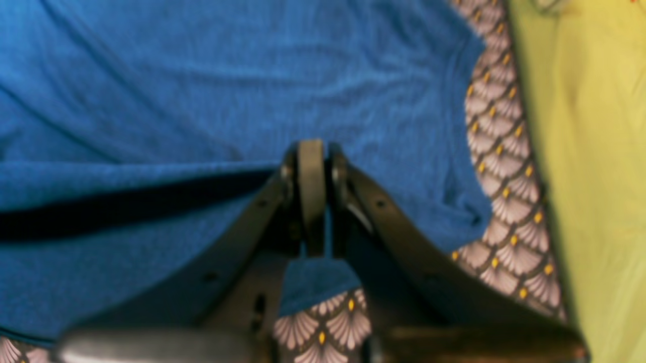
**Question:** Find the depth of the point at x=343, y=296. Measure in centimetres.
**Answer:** approximately 18.5 centimetres

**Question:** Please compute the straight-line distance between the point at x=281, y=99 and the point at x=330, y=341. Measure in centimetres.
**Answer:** approximately 17.5 centimetres

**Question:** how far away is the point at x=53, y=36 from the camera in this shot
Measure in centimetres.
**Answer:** approximately 19.6 centimetres

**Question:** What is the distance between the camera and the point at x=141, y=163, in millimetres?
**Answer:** approximately 181 millimetres

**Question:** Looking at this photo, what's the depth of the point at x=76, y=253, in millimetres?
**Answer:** approximately 153 millimetres

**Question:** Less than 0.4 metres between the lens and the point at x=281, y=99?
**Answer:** yes

